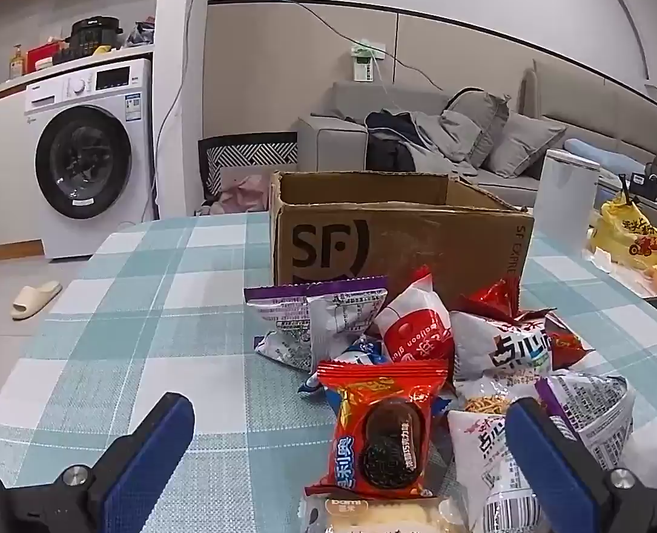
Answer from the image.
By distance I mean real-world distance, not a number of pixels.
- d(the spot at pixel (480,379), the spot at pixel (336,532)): 5.7 inches.
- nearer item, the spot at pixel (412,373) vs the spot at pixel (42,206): The spot at pixel (412,373).
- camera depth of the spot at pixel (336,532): 6.3 inches.
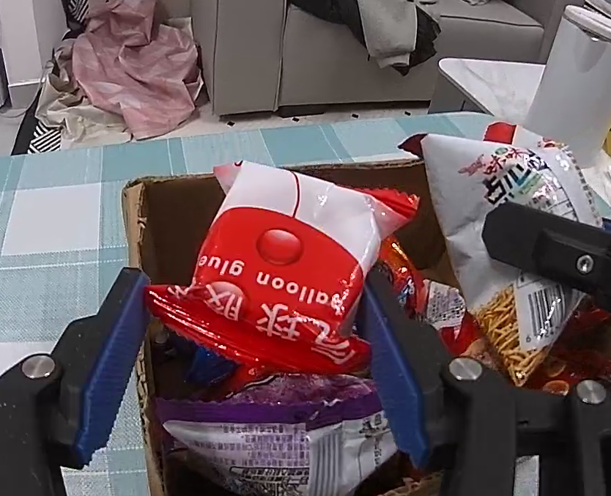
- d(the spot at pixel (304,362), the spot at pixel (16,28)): 71.4 inches.
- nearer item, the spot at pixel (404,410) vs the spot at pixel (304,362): The spot at pixel (404,410).
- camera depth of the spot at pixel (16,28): 51.1 inches.
